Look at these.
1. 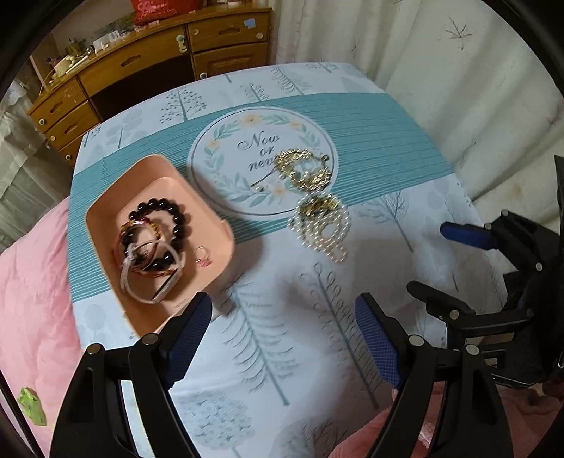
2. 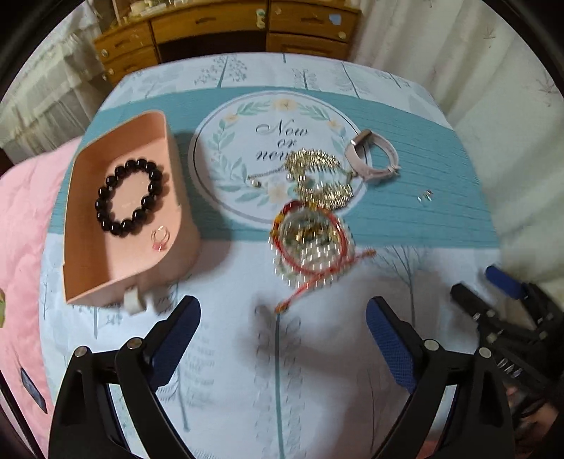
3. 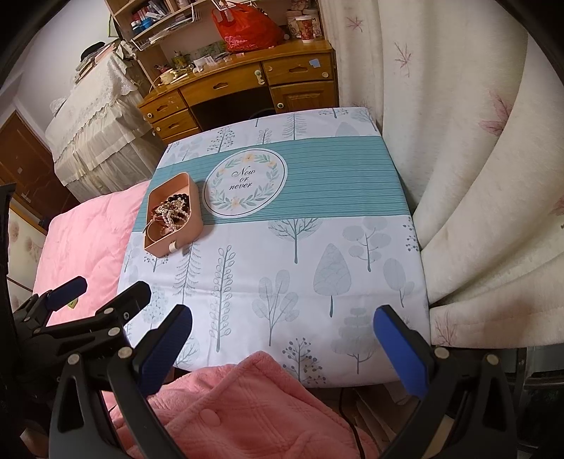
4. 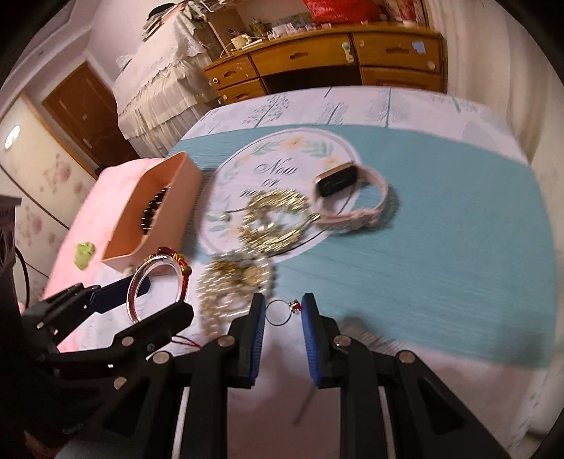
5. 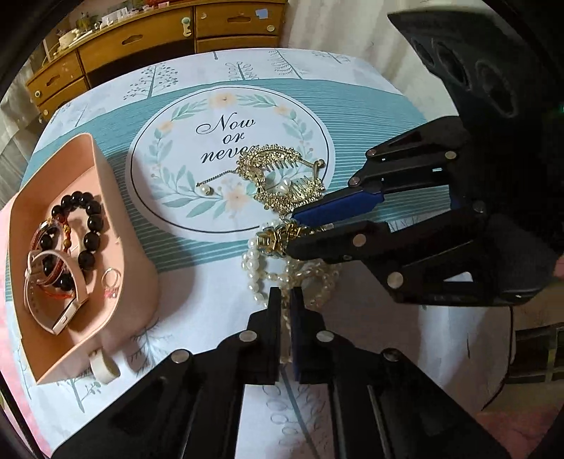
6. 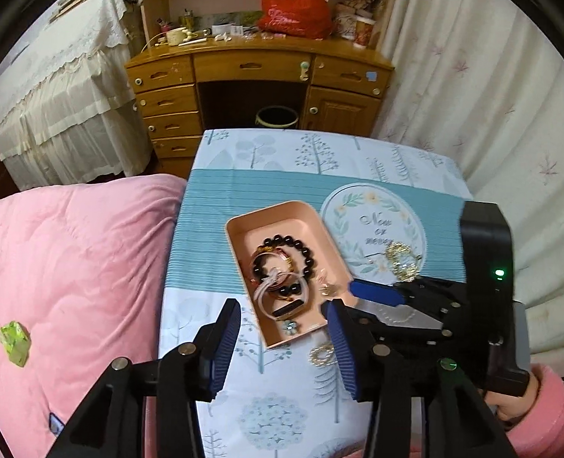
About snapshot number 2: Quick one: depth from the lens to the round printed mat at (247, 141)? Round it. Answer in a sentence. Its depth is about 22 cm.
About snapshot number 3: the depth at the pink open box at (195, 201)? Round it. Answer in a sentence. I'd say 44 cm.
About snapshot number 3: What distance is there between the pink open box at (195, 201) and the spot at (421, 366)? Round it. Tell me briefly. Roughly 47 cm in a straight line.
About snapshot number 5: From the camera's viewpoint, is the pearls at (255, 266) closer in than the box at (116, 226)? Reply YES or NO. NO
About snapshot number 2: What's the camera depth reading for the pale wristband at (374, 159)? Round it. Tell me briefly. 22 cm, roughly.
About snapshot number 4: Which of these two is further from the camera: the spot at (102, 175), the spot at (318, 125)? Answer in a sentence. I'd go with the spot at (102, 175).
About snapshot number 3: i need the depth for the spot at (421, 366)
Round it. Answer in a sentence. That's 6 cm.
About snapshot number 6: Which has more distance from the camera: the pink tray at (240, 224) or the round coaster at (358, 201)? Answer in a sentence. The round coaster is farther.
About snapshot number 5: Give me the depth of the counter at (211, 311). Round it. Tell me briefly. Maybe 13 cm.
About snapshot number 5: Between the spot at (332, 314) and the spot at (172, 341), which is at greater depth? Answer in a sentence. The spot at (332, 314) sits farther back.
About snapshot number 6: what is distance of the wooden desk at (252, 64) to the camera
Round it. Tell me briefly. Depth: 79 cm.
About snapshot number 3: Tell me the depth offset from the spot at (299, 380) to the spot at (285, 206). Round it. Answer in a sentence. The spot at (285, 206) sits 13 cm further back.
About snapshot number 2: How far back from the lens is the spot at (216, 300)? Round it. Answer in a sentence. That's 17 cm.
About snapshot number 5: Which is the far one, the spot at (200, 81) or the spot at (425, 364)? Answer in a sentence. The spot at (200, 81) is further.
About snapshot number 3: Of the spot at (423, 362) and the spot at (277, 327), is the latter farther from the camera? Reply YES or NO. YES
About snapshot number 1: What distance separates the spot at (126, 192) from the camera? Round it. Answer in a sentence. I'd say 22 cm.
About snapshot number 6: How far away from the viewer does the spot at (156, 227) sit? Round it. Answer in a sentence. That's 52 cm.
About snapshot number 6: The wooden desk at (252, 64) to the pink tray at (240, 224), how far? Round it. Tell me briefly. Close to 82 cm.
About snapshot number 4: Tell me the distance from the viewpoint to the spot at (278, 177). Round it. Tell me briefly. Roughly 24 cm from the viewpoint.
